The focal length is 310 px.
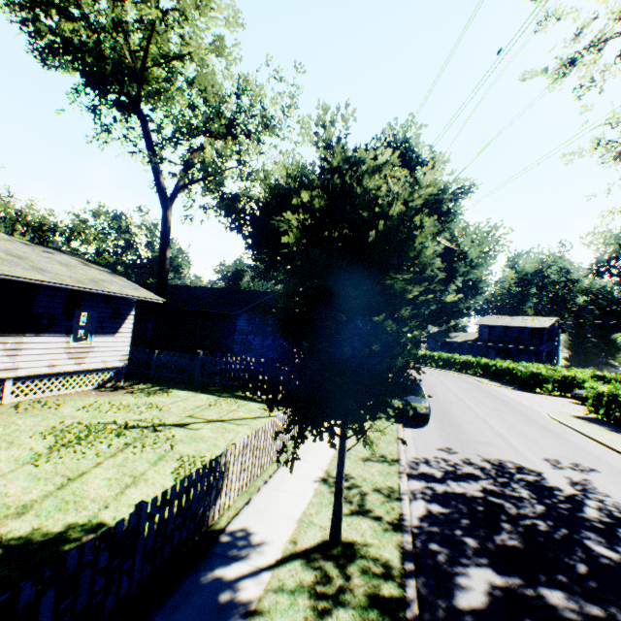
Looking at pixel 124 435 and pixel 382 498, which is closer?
pixel 382 498

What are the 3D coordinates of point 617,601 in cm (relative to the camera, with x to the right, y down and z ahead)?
(488, 462, 493)

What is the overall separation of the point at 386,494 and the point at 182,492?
189 inches

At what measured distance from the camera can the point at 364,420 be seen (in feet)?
17.4

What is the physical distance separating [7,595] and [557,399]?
3450 centimetres

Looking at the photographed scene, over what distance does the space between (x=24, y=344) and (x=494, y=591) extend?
1538 cm

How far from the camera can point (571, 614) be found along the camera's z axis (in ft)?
15.1

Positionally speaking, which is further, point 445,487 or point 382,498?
point 445,487

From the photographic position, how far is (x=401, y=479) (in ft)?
26.9

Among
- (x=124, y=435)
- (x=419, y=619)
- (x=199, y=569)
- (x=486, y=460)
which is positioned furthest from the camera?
(x=486, y=460)

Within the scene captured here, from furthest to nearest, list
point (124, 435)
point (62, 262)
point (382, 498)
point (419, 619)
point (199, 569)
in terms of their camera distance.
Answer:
1. point (62, 262)
2. point (124, 435)
3. point (382, 498)
4. point (199, 569)
5. point (419, 619)

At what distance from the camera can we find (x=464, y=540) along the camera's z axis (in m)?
6.08

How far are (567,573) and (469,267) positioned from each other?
31.2m

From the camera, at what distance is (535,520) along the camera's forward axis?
7.05m

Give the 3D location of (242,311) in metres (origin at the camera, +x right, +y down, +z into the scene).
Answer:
(-5.02, 0.11, 22.77)

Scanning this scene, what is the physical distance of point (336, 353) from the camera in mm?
4688

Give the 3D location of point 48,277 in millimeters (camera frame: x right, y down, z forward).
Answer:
(-9497, -1176, 11234)

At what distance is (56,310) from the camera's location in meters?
12.5

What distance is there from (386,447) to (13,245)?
57.7 feet

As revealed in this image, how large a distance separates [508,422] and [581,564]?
1199cm

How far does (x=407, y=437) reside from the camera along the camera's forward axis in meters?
12.2

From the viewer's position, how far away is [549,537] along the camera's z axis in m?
6.48

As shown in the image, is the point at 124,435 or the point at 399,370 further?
the point at 124,435
